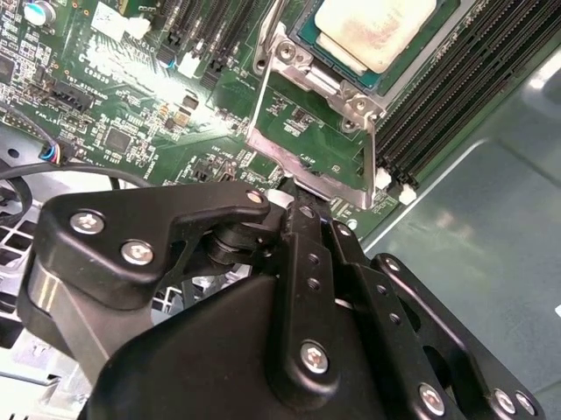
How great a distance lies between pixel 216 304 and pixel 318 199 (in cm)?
8.6

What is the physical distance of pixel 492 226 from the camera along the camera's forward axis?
164mm

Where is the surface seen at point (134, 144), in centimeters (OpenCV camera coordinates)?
(-7.8, -3.4, 18.7)

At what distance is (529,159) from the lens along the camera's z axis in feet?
0.530

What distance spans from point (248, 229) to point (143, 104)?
10.4 cm

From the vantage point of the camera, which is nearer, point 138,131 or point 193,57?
point 193,57

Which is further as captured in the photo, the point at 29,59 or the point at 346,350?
the point at 29,59

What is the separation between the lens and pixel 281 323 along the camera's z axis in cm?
6.9

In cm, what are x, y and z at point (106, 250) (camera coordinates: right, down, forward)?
(-3.3, 0.8, 6.6)

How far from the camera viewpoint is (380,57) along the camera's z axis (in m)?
0.161

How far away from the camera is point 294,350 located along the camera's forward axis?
0.062 metres

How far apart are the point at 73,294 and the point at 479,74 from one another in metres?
0.198

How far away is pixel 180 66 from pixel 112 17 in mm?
38

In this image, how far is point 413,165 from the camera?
0.202 meters

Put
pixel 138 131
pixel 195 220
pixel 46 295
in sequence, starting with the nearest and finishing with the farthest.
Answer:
pixel 46 295 < pixel 195 220 < pixel 138 131

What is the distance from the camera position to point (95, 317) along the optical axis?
0.211ft

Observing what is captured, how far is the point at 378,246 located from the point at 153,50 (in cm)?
17.0

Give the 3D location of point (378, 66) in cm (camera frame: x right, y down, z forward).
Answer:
(4.7, -6.7, 16.3)

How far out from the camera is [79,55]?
0.522ft

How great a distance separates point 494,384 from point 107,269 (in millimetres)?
91

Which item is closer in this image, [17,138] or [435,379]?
[435,379]

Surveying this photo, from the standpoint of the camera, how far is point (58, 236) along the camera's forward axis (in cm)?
6.4

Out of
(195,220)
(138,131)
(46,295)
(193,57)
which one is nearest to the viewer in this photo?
(46,295)
